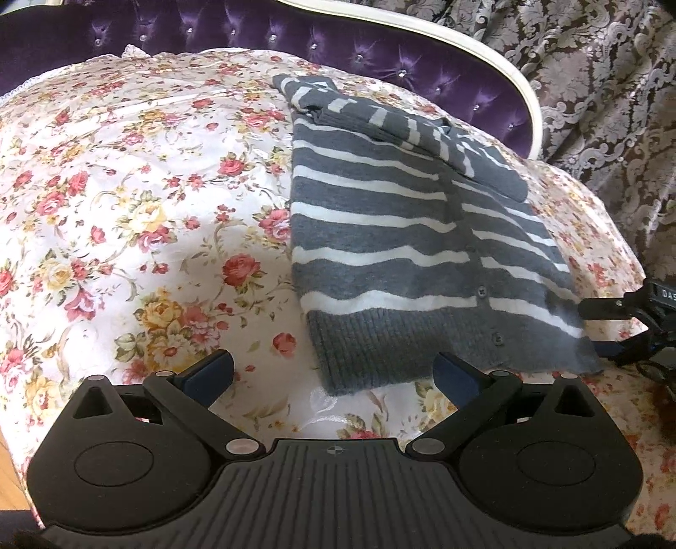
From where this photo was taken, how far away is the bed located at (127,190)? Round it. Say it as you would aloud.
nineteen centimetres
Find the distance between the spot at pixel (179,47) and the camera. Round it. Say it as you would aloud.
forty-seven centimetres
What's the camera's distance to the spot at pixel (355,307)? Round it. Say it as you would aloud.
seventeen centimetres
